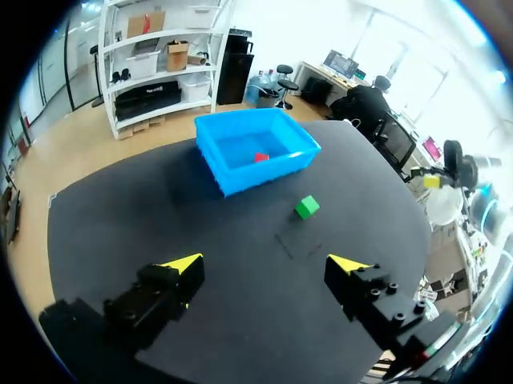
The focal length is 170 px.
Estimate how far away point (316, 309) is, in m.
0.222
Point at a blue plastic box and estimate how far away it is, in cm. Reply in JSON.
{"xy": [230, 138], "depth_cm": 38.3}
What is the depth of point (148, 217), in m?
0.235
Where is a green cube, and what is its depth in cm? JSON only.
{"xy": [309, 206], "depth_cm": 30.1}
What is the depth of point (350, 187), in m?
0.415
